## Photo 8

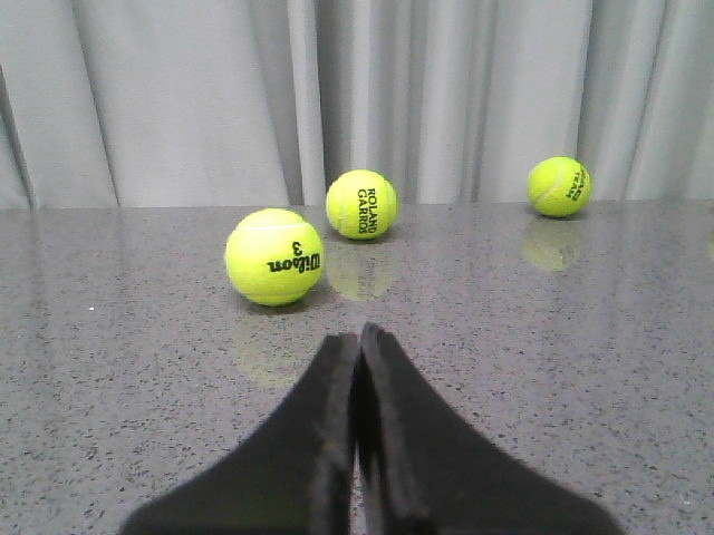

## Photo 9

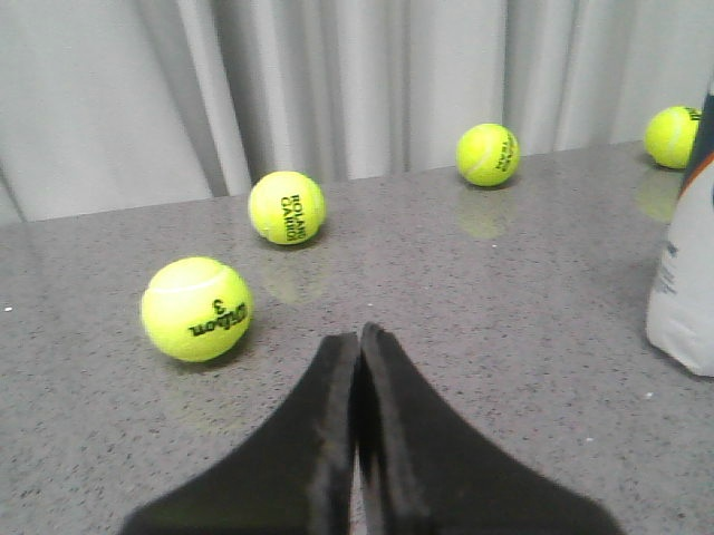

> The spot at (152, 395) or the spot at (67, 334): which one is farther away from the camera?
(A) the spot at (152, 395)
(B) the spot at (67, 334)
B
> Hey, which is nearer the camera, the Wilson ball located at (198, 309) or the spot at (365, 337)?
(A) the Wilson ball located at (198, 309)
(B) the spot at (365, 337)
B
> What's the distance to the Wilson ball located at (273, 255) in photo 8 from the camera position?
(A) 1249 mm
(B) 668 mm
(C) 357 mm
C
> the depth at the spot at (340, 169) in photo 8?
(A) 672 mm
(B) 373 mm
A
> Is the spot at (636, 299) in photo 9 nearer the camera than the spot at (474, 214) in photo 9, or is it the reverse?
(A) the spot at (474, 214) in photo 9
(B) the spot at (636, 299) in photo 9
B
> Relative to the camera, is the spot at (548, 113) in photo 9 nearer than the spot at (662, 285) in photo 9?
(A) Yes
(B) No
B
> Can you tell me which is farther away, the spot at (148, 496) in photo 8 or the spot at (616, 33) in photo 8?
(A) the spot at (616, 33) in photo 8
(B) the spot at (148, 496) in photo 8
A
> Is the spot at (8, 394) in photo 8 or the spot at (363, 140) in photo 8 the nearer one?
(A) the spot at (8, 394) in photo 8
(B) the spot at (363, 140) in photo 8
A
